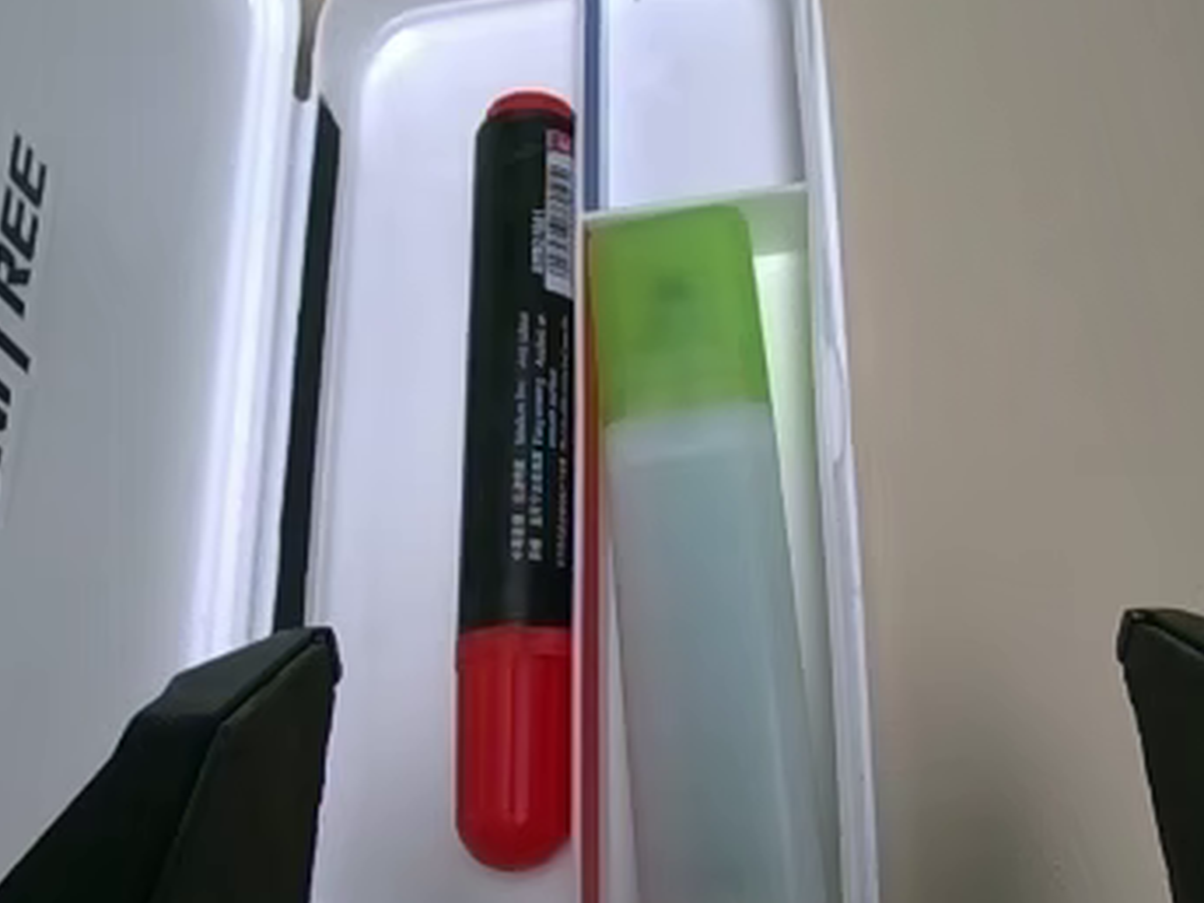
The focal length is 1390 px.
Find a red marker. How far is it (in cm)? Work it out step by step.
Location: (512, 579)
Opposite edges: (462, 480), (571, 481)
Span in the image = sqrt((571 - 462)**2 + (481 - 480)**2) = 109 px
Actual span ~ 1.6 cm
Depth = focal length * actual span / span in the image = 1390 * 1.6 / 109 = 20.4 cm
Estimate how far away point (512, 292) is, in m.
0.21
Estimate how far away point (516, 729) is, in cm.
19.1
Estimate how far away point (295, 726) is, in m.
0.11
